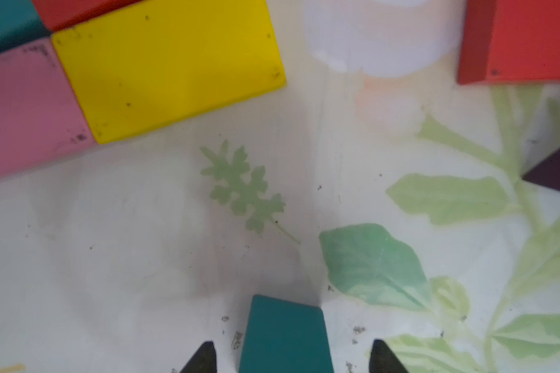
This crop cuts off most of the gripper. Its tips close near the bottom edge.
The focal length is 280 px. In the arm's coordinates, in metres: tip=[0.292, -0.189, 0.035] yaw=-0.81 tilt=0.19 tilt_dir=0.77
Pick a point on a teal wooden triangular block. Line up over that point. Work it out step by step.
Teal wooden triangular block: at (286, 361)
Going straight down, the gripper lands at: (296, 358)
Gap right in the picture ≈ -0.003 m
Gap up in the picture ≈ 0.003 m
Picture right, in the arm's axes = (cos(yaw), sin(yaw)) = (cos(-0.81), sin(-0.81)) = (0.689, -0.724)
Picture up, in the arm's axes = (-sin(yaw), cos(yaw)) = (0.724, 0.689)
Move = gap right × picture right + gap up × picture up = -0.003 × (0.689, -0.724) + 0.003 × (0.724, 0.689) = (0.000, 0.004) m
New position = tip + move = (0.292, -0.189) + (0.000, 0.004) = (0.292, -0.185) m
Length of the move = √(0.000² + 0.004²) = 0.004 m
Lined up already (within 0.02 m)? 0.004 < 0.02, so yes
